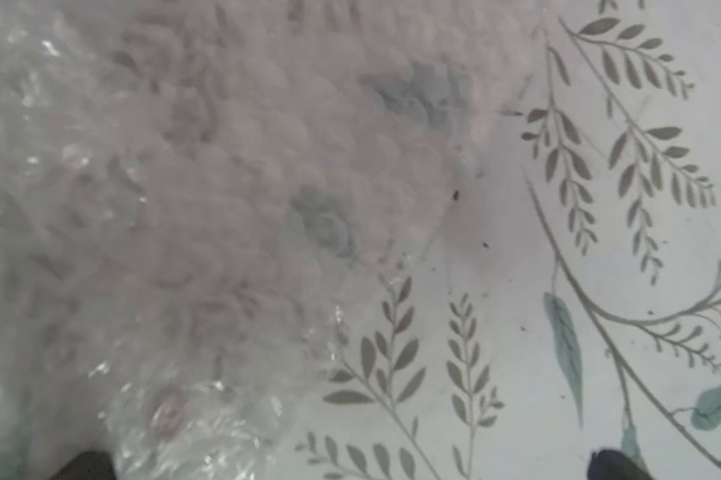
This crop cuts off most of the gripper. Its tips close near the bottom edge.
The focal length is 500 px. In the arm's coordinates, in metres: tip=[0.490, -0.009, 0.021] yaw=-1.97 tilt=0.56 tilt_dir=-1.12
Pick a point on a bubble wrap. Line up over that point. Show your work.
Bubble wrap: at (111, 19)
Spot straight below the gripper: (351, 440)
Offset right in the image ≈ -0.043 m
Offset up in the image ≈ 0.079 m
Image right, in the arm's axes = (cos(yaw), sin(yaw)) = (cos(-1.97), sin(-1.97)) = (-0.389, -0.921)
Image up, in the arm's axes = (-sin(yaw), cos(yaw)) = (0.921, -0.389)
Move = offset right · image right + offset up · image up = -0.043 · (-0.389, -0.921) + 0.079 · (0.921, -0.389) = (0.089, 0.009) m
Goal = tip + move = (0.490, -0.009) + (0.089, 0.009) = (0.579, 0.000) m
Distance to move = √(0.089² + 0.009²) = 0.089 m
Lined up to begin with (within 0.02 m)? 0.089 ≥ 0.02, so no
